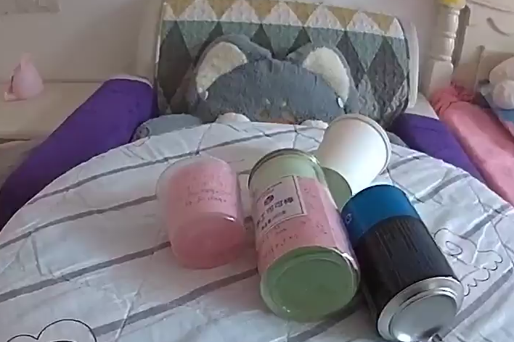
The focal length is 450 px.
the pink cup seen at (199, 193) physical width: 5.7 centimetres.
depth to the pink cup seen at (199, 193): 33.0 centimetres.
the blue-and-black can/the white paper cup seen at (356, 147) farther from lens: The white paper cup.
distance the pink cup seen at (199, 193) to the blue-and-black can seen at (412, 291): 16.6 centimetres.
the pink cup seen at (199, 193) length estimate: 8.7 centimetres.
